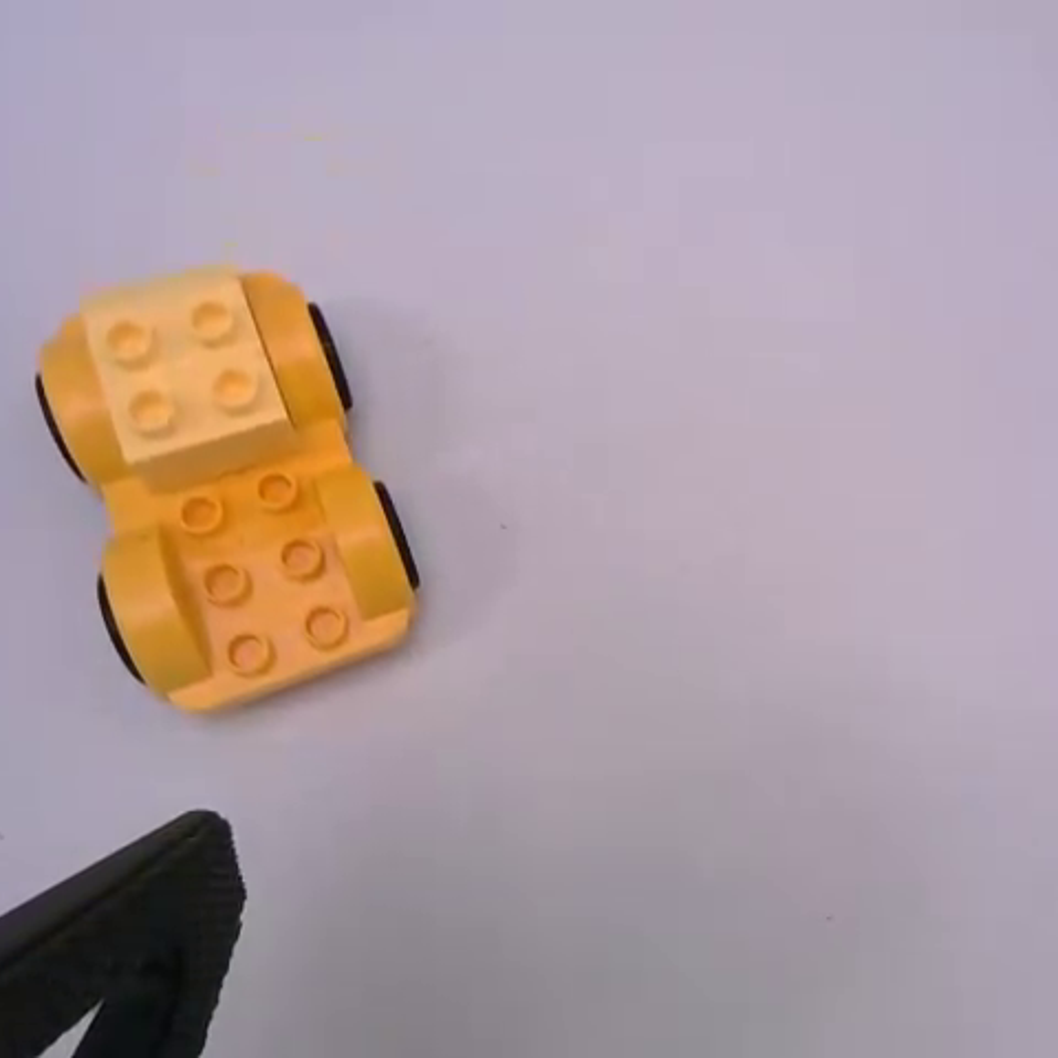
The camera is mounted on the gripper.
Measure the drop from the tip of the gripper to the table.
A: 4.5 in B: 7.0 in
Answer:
A: 4.5 in
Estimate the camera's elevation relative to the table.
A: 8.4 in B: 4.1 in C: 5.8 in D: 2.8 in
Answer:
A: 8.4 in
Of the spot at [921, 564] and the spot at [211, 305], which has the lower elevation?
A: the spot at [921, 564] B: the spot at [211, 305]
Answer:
A: the spot at [921, 564]
